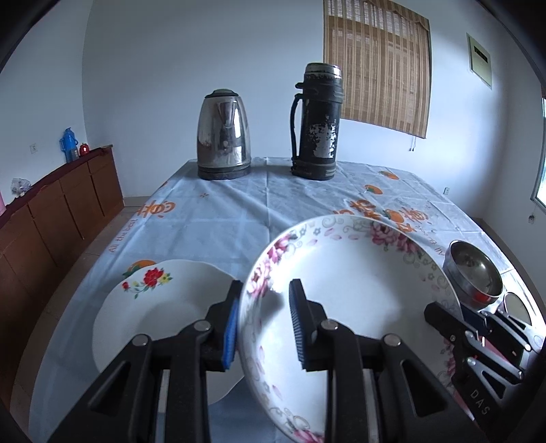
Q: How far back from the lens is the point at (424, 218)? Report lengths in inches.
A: From where the picture was taken, the point at (424, 218) is about 16.0 inches away.
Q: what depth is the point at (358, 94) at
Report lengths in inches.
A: The distance between the lens and the point at (358, 94) is 55.8 inches.
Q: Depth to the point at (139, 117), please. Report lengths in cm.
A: The camera is separated from the point at (139, 117) by 151.7 centimetres.
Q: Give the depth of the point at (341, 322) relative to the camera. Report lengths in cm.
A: Looking through the camera, the point at (341, 322) is about 13.1 centimetres away.
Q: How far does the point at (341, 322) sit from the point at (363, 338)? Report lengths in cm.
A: The point at (363, 338) and the point at (341, 322) sit about 6.3 centimetres from each other.
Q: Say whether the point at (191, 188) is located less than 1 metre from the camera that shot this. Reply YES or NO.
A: YES
